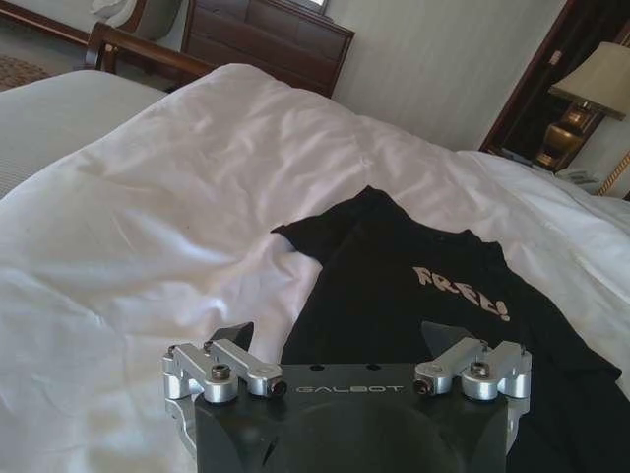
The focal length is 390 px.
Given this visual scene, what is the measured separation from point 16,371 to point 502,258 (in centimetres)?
74.4

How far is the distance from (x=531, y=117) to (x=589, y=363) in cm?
333.6

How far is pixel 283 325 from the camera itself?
1.333 feet

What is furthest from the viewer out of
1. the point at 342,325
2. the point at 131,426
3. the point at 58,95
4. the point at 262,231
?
the point at 58,95

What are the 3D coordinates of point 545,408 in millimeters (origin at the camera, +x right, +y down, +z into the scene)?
(264, 191, 442)

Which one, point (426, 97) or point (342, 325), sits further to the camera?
point (426, 97)

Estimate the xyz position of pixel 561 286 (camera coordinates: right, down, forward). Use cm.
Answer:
(49.6, 8.9, 77.9)

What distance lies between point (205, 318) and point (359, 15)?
3.311 m

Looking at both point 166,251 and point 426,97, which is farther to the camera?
point 426,97

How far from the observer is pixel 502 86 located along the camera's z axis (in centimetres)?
335.5

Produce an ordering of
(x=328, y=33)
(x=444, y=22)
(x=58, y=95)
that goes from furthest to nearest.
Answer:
(x=444, y=22), (x=328, y=33), (x=58, y=95)

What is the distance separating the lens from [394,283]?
1.738ft

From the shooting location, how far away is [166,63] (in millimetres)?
1473

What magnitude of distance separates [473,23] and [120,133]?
337.5 centimetres

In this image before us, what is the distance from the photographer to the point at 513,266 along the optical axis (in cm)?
77.7

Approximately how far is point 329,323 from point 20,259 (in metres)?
0.281

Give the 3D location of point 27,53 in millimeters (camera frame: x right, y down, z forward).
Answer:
(-1884, -1228, 2512)

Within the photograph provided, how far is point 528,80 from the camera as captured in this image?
126.04 inches

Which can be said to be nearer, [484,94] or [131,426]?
[131,426]

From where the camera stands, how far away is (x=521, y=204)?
121.0cm

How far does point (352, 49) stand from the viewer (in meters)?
3.187

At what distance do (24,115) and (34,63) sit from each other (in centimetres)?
201.2

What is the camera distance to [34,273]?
0.305m
